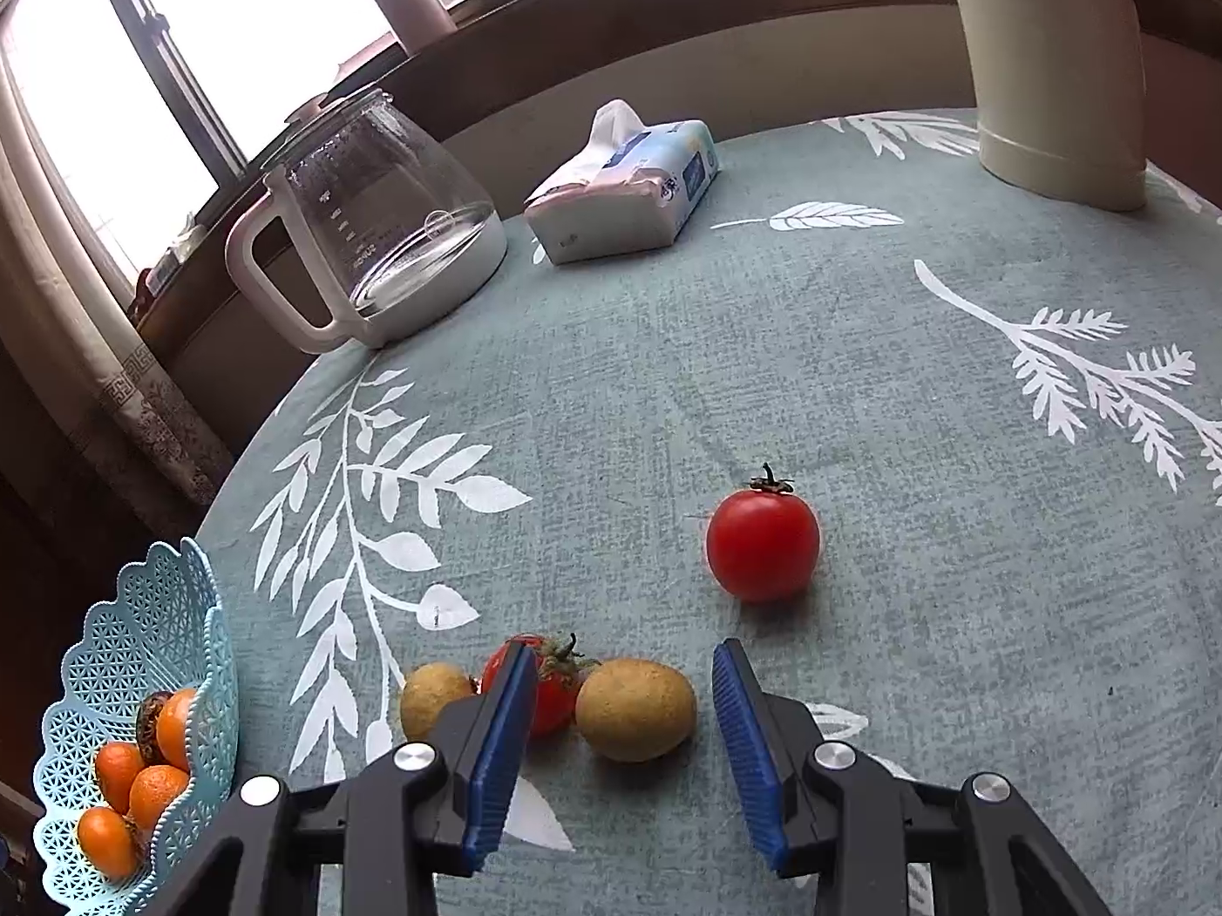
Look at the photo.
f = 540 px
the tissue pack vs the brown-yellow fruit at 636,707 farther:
the tissue pack
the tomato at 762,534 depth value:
5 inches
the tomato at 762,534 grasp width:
1 inch
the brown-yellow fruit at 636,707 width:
1 inch
